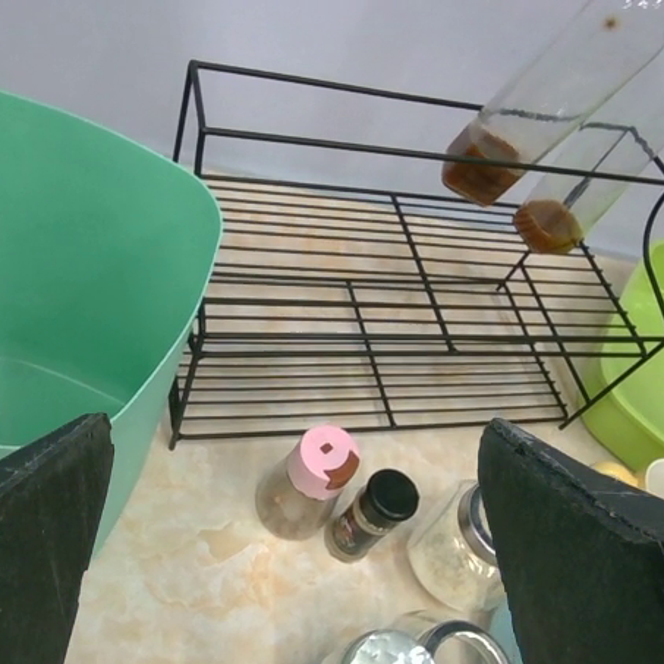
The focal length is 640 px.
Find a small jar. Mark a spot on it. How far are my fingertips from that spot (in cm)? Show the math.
Where the fingertips would meet: pixel (288, 434), depth ≈ 14.9 cm
Small jar: pixel (311, 475), depth ≈ 45.9 cm
Forward = object depth − fingertip depth = 45.9 − 14.9 = 31.0 cm
Right of the fingertips ≈ 1.6 cm
Down from the fingertips ≈ 7.0 cm
Total distance = √(forward² + right² + down²) = √(31.0² + 1.6² + 7.0²) = 31.8 cm
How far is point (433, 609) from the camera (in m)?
0.53
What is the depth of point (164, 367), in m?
0.30
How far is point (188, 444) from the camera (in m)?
0.56
